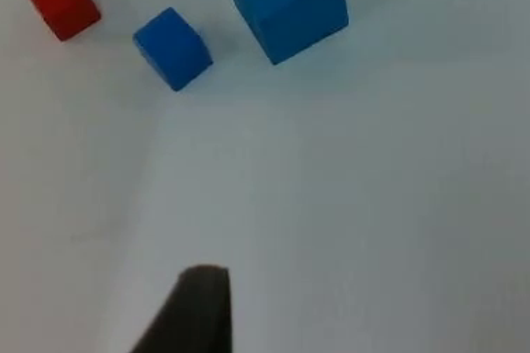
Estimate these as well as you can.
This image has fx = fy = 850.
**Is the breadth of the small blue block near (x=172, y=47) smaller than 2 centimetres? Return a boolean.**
false

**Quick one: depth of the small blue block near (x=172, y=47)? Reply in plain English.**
From the lens, the small blue block near (x=172, y=47) is about 0.459 metres away.

